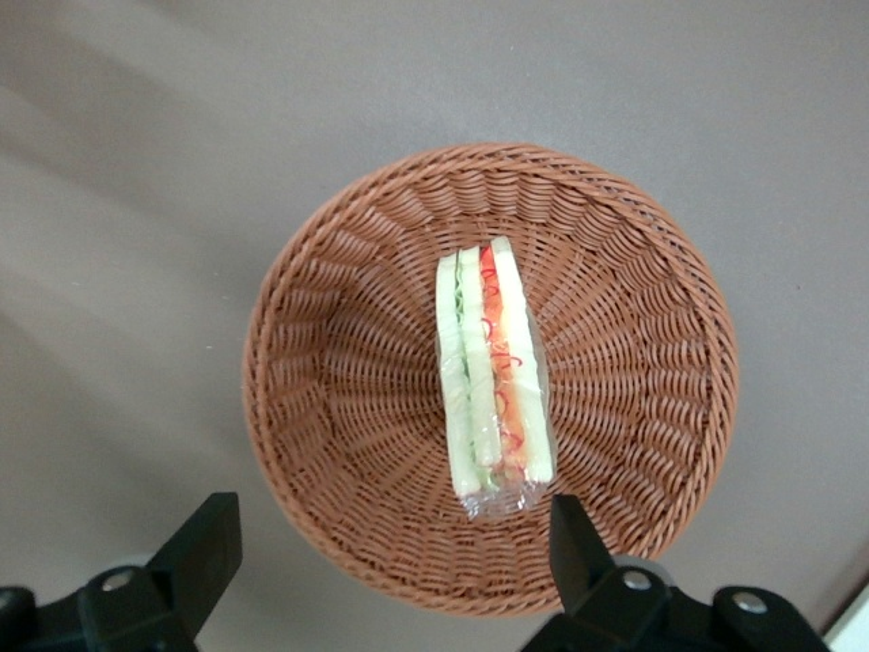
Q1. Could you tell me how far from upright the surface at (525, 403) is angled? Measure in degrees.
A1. 45°

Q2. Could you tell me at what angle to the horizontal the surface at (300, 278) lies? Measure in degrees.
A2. 60°

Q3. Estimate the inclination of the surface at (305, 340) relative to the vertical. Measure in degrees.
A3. 29°

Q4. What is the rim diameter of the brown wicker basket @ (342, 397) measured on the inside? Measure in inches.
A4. 10.7 inches

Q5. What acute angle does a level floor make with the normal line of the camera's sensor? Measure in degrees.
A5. 80°

